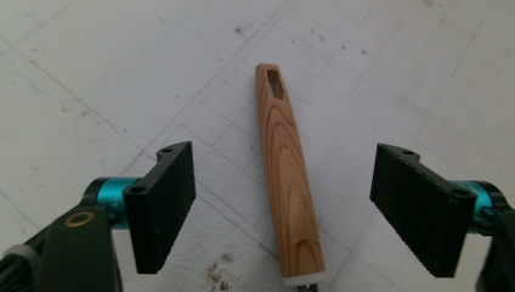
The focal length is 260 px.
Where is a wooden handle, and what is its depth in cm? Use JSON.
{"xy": [295, 225], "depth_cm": 12.0}
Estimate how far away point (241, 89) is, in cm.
16.9
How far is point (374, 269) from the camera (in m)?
0.132
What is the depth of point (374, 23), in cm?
19.1
